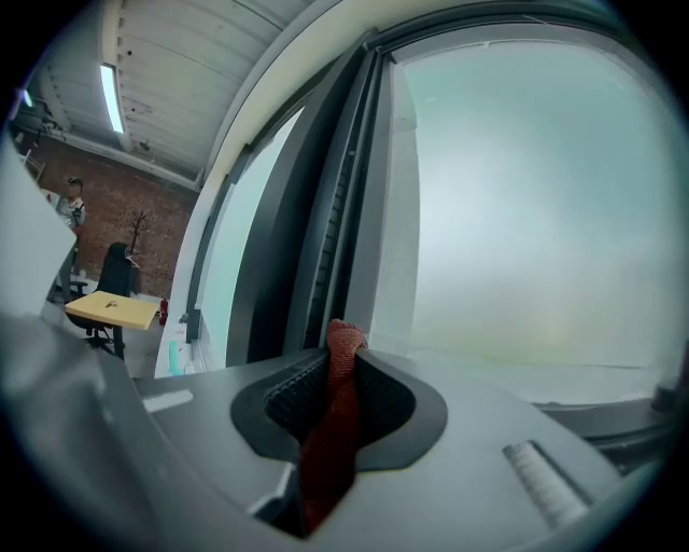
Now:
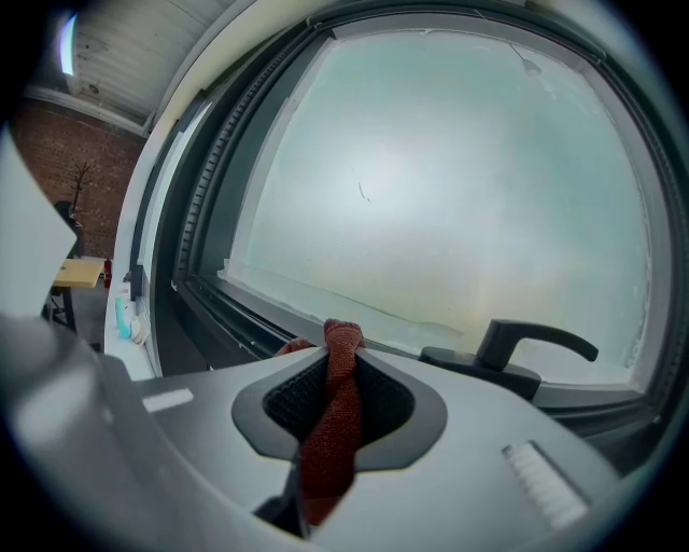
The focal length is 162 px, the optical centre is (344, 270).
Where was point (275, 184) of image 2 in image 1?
[445, 218]
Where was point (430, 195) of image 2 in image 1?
out of view
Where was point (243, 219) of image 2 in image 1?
[391, 272]
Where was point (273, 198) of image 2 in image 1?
[453, 239]
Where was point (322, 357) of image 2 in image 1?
on the gripper
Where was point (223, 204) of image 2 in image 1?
[364, 249]
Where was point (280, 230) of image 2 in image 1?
[486, 288]
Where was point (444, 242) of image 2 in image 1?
out of view
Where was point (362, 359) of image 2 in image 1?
on the gripper
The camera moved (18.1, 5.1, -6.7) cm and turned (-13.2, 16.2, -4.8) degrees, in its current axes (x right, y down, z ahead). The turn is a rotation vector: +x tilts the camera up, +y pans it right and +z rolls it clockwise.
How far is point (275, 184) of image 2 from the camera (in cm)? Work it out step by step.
Match in image 1: (445, 218)
Lens distortion: too large to triangulate
Depth by eye ≈ 23.4 cm
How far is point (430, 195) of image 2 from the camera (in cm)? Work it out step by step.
Match in image 1: out of view, so can't triangulate
Depth by eye ≈ 15.0 cm
